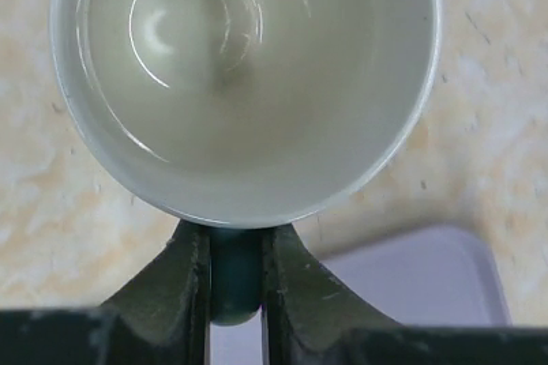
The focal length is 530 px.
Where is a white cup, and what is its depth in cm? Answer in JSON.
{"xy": [266, 131], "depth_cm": 13.7}
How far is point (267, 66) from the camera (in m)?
0.144
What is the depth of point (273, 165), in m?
0.129
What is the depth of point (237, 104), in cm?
14.2
